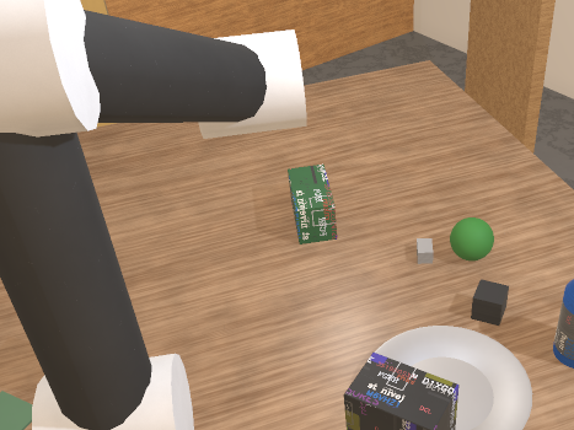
Does the ball seen at (472, 238) fall at a range of less than 200 centimeters from the camera? Answer yes or no.
Answer: Yes
Would you say point (57, 21) or point (381, 313) is farther from the camera?
Answer: point (381, 313)
How far away does the block seen at (489, 302) sit from the point where this was shot, in cm? Number only.
Answer: 90.3
In this picture, how far from the camera is point (423, 360), in cm? Number only.
Answer: 88.0
Taking depth into account, what's the distance between point (381, 313) and the ball seen at (472, 238), in cm? Number only.
Answer: 17.7
Of point (472, 383) and point (325, 219), which sits deeper in the scene?
Answer: point (325, 219)
